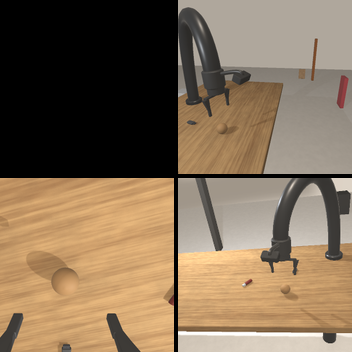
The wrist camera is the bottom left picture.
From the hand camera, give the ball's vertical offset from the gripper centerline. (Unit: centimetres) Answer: A correction of 0.4 cm up.
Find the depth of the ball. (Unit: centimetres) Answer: It's roughly 21.1 cm from the lens.
